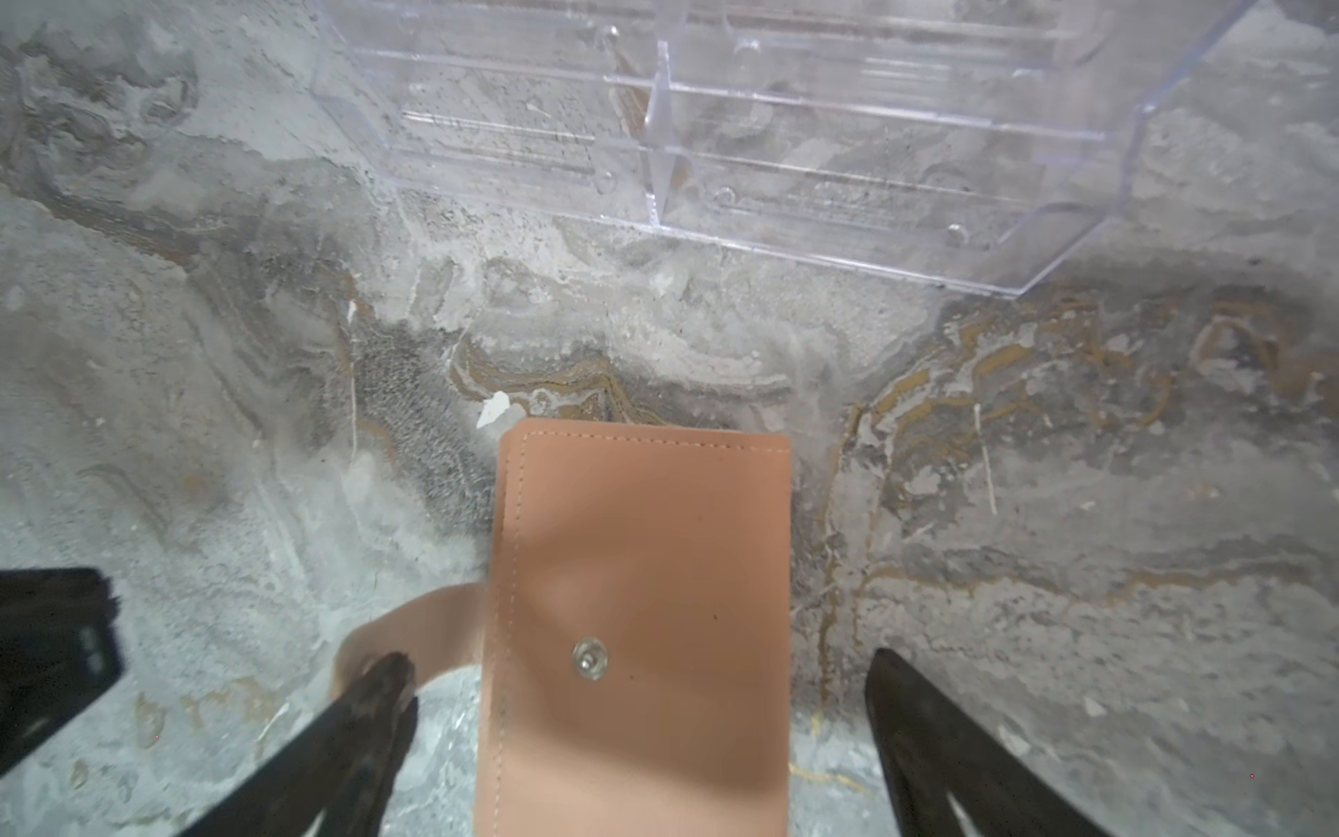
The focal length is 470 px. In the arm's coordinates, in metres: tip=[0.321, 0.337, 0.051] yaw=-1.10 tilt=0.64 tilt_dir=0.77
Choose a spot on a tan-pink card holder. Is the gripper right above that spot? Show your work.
Tan-pink card holder: at (636, 580)
Where the gripper would land: (645, 654)
Offset right in the image ≈ -0.002 m
Offset up in the image ≈ 0.016 m
Image right, in the arm's axes = (cos(yaw), sin(yaw)) = (cos(-1.10), sin(-1.10)) = (0.454, -0.891)
Image up, in the arm's axes = (-sin(yaw), cos(yaw)) = (0.891, 0.454)
Move = offset right × image right + offset up × image up = -0.002 × (0.454, -0.891) + 0.016 × (0.891, 0.454) = (0.013, 0.009) m
Target = tip + move = (0.321, 0.337) + (0.013, 0.009) = (0.334, 0.346) m
Length of the move = √(0.013² + 0.009²) = 0.016 m
Lined up (within 0.02 m)? 0.016 < 0.02, so yes
